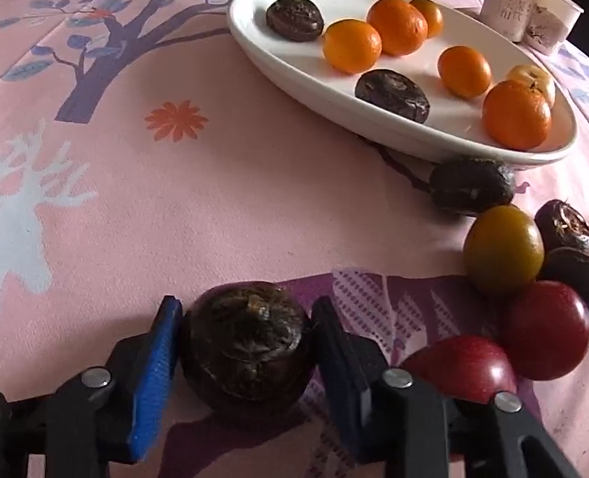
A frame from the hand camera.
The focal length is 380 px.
**Question:** At what distance from the camera does the surface at 73,115 appear (mm)?
**Answer:** 177

**Question:** Tell me the distance from the viewpoint to the surface at 13,333. Give it in mm.
**Answer:** 107

**Question:** What is the distance between the surface at 240,103 and the surface at 13,333, measured point to point (mm)?
**Answer:** 162

**Question:** Is the gap between the camera and the surface at 237,360 smaller than 50 millimeters? Write 1 for yes and 0 for no.
**Answer:** 0

